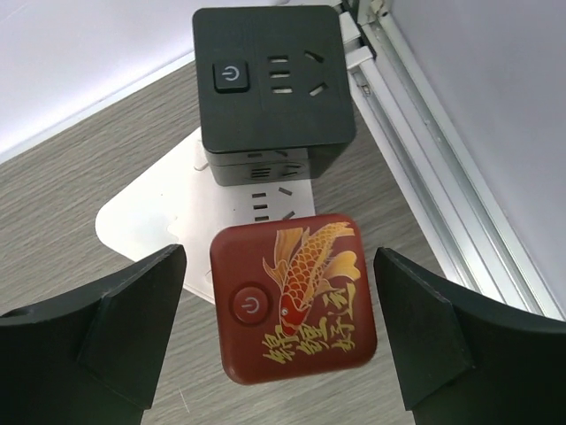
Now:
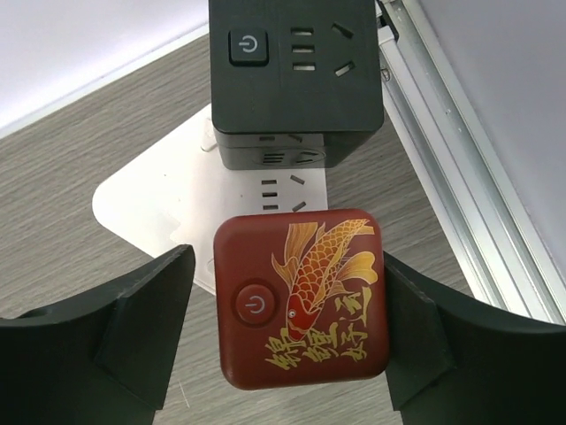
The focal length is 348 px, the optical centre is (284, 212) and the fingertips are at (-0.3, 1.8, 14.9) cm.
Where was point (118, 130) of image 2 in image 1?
[116, 150]
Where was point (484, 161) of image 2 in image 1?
[463, 170]
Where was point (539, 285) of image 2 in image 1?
[524, 291]
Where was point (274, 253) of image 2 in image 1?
[265, 257]
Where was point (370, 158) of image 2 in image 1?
[354, 169]
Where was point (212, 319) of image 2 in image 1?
[210, 325]
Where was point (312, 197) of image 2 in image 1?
[300, 207]
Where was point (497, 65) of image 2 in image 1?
[469, 79]
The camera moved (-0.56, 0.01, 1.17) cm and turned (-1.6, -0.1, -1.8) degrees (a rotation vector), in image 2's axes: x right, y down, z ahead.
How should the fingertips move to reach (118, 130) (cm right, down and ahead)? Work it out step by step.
Same point in image 1: (116, 150)
Lens distortion: small
Corrected for the turn = (116, 150) rotated by (1.6, 0.1, 1.8) degrees = (118, 135)
Parallax in y = 135 - 130 = 5 px, too small to triangulate
Estimated depth ≈ 22.6 cm
Right of the camera = (x - centre x) · depth / focal length = (118 - 284) · 22.6 / 348 = -10.8 cm
Down from the camera = (y - centre y) · depth / focal length = (130 - 212) · 22.6 / 348 = -5.3 cm
From the fingertips = (right, down, depth) - fingertips = (-10.8, -5.3, 22.6) - (-0.3, 1.8, 14.9) = (-10.5, -7.1, 7.7) cm
Is that point where the fingertips would close? no
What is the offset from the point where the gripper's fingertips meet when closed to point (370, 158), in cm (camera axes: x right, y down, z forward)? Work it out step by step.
Same point in image 1: (354, 169)
Lens distortion: small
Corrected for the turn = (354, 169) rotated by (1.6, 0.1, 1.8) degrees = (356, 161)
Parallax in x = 356 - 370 = -14 px
Pixels from centre = 356 - 284 = 72 px
Depth = (focal length · move right - pixels from centre · move ahead) / parallax = (348 · (-0.56) - 72 · 1.17) / (-14) = (-194.88 - 84.24) / (-14) = -279.12 / (-14) = 19.9 cm
Right of the camera = (x - centre x) · depth / focal length = (370 - 284) · 19.9 / 348 = 4.9 cm
Down from the camera = (y - centre y) · depth / focal length = (158 - 212) · 19.9 / 348 = -3.1 cm
From the fingertips = (right, down, depth) - fingertips = (4.9, -3.1, 19.9) - (-0.3, 1.8, 14.9) = (5.2, -4.9, 5.0) cm
Is that point where the fingertips would close? no
